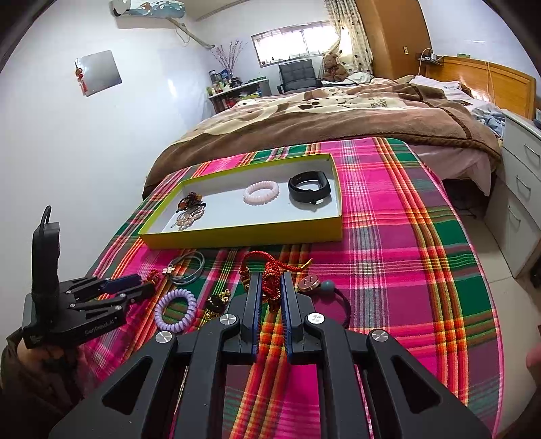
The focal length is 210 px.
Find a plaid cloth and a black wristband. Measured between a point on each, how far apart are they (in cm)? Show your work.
Plaid cloth: at (404, 262), depth ≈ 16.0 cm
Black wristband: at (303, 196), depth ≈ 25.5 cm
Offset in the image plane ≈ 10.9 cm
Depth offset = 25.5 − 16.0 = 9.5 cm
Distance = √(offset in the image plane² + depth offset²) = √(10.9² + 9.5²) = 14.5 cm
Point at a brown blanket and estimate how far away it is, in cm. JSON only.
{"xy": [410, 113], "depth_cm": 60.5}
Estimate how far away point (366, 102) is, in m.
0.852
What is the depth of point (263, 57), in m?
2.209
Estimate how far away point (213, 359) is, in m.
0.054
